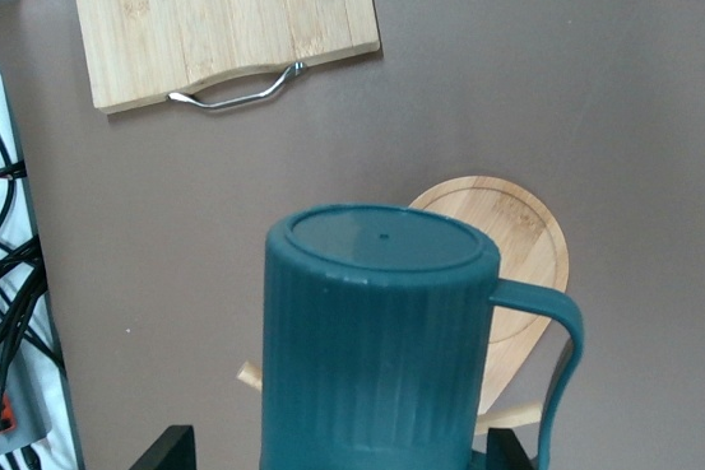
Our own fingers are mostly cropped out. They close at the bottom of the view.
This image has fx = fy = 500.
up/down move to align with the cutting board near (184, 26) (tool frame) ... up 238 millimetres
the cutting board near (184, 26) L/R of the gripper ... left
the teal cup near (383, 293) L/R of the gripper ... right
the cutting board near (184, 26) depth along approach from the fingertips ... 251 millimetres
